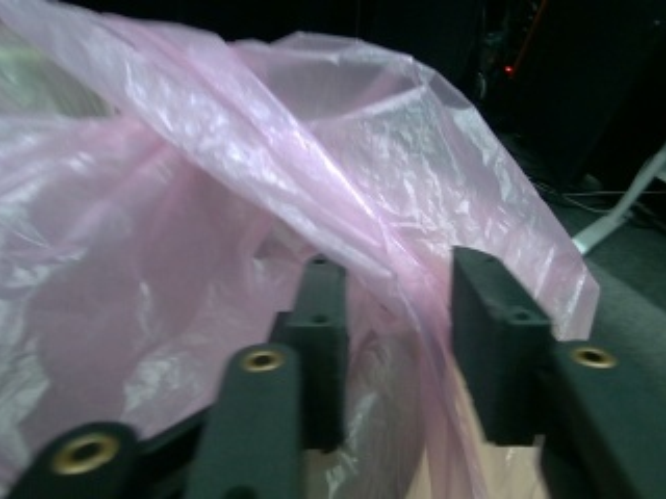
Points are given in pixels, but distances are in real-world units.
how far is it the spot at pixel (662, 302) to the spot at pixel (585, 154) 55 cm
distance from camera to the spot at pixel (585, 154)? 144 cm
What's the depth of the spot at pixel (411, 28) in this frame? 141 cm
